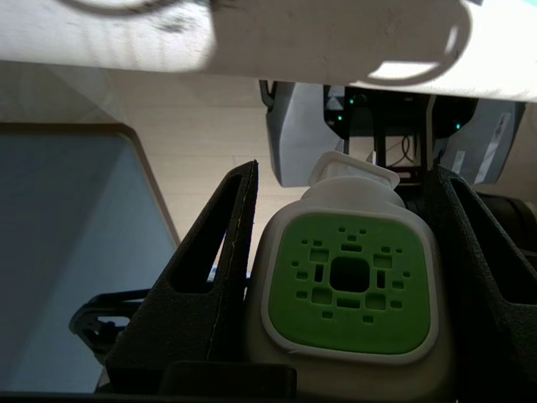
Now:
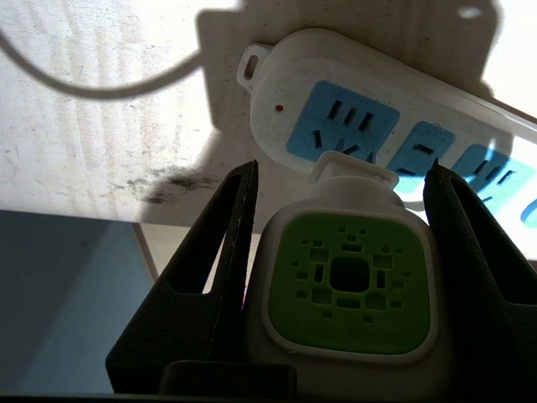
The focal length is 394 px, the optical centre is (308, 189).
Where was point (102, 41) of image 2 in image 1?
out of view
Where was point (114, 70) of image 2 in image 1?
out of view
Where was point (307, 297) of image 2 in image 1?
on the gripper
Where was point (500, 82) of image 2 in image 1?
out of view
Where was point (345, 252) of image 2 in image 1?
on the gripper
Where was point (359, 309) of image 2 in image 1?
on the gripper
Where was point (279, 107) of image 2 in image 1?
out of view
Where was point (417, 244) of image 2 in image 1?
on the gripper
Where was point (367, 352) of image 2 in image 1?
on the gripper
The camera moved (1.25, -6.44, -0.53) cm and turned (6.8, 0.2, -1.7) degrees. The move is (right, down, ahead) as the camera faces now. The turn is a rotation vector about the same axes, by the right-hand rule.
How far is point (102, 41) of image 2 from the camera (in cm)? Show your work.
In image 1: out of view, so can't triangulate
Depth by eye ≈ 16.5 cm
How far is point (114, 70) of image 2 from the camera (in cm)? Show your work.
In image 1: out of view, so can't triangulate
Depth by eye ≈ 17.2 cm
